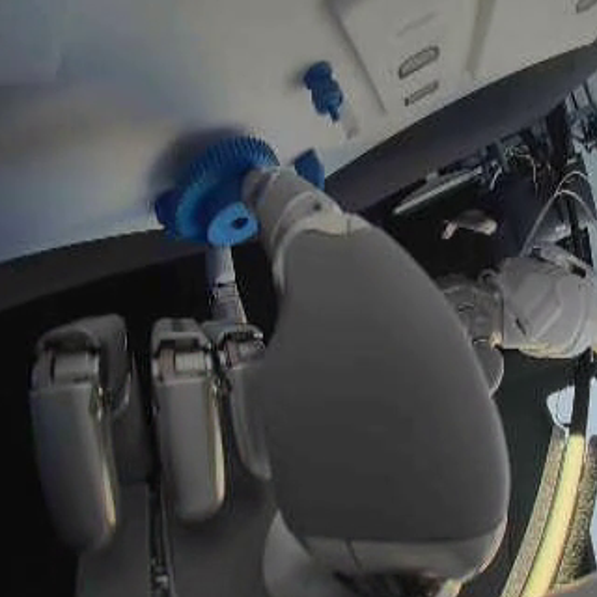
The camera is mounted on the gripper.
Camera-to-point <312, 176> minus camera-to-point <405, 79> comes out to seven centimetres.
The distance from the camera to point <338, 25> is seven centimetres.
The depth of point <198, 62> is six centimetres.
